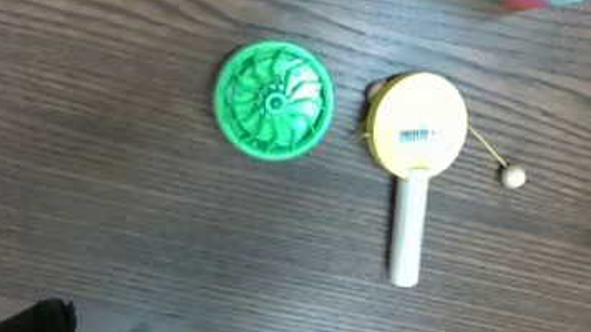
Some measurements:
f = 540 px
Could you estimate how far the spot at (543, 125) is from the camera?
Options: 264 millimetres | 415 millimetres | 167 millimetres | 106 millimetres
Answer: 264 millimetres
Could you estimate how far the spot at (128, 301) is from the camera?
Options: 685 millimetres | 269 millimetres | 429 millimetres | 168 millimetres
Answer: 269 millimetres
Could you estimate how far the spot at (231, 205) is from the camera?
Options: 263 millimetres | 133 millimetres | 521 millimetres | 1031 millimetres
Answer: 263 millimetres
